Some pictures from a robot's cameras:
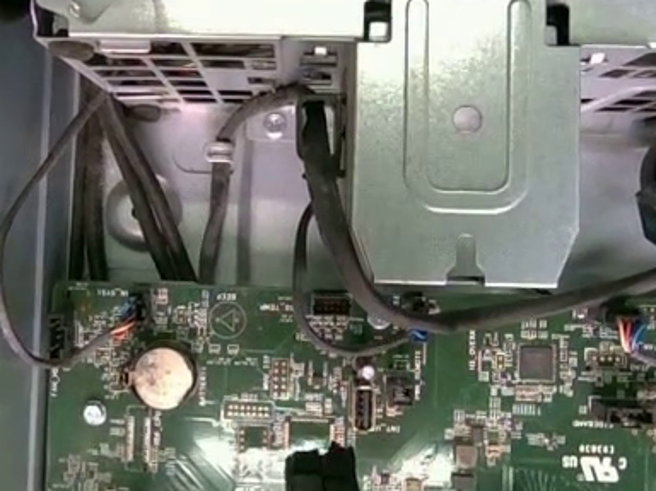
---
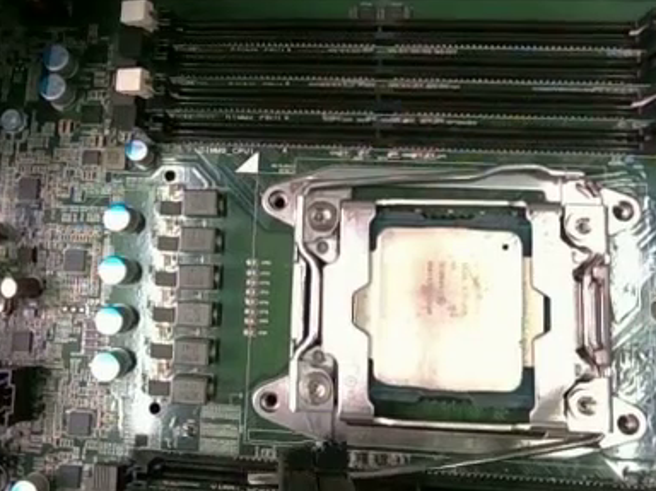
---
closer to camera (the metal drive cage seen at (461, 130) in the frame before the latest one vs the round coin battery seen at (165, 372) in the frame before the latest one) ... The metal drive cage
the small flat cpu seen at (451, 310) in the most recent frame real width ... 0.044 metres
